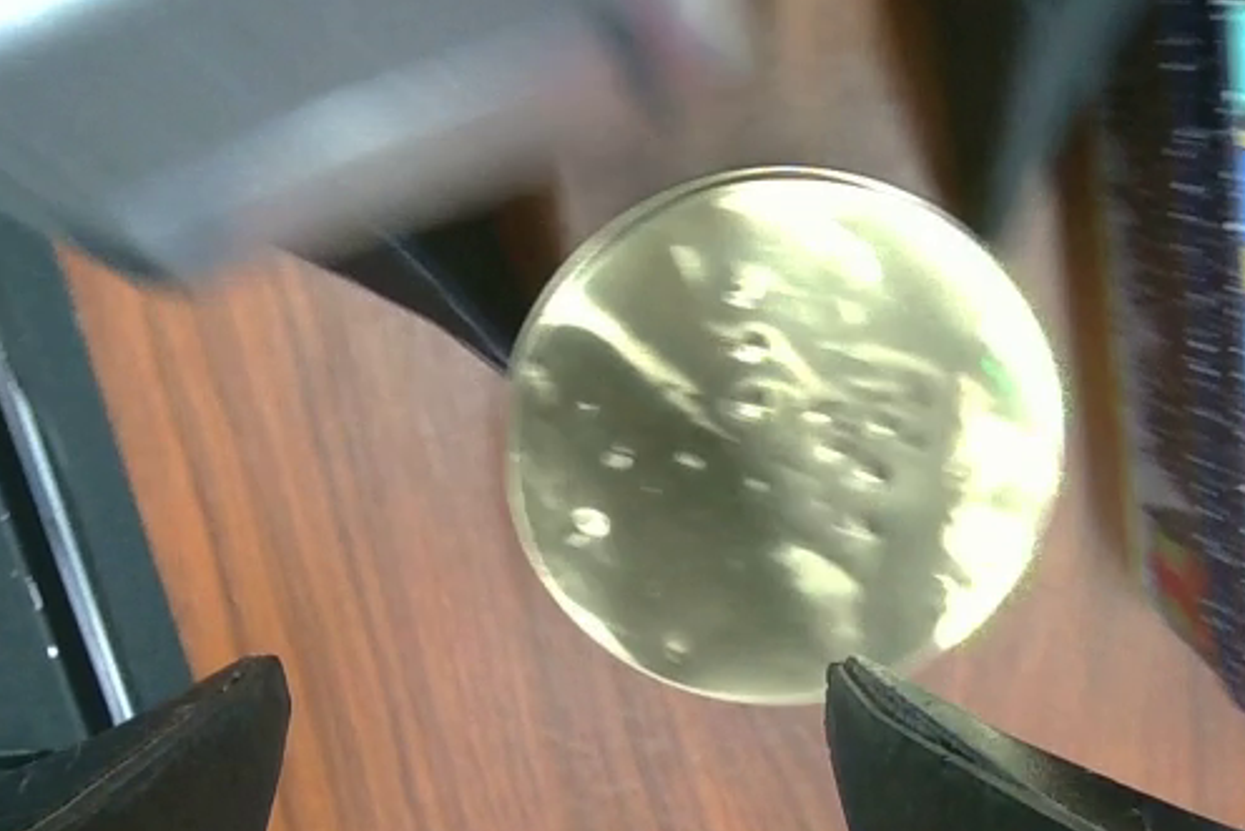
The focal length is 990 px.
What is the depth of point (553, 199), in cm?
20.4
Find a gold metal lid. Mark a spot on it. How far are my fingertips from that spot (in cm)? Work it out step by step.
Where the fingertips would meet: at (550, 677), depth ≈ 14.9 cm
Gold metal lid: at (786, 440), depth ≈ 14.7 cm
Ahead = object depth - fingertip depth = 14.7 - 14.9 = -0.2 cm
Right of the fingertips ≈ 3.5 cm
Down from the fingertips ≈ -3.5 cm
Straight-line distance = sqrt(ahead^2 + right^2 + down^2) = sqrt((-0.2)^2 + 3.5^2 + (-3.5)^2) = 5.0 cm
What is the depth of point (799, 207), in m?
0.136
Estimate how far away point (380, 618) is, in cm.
24.5
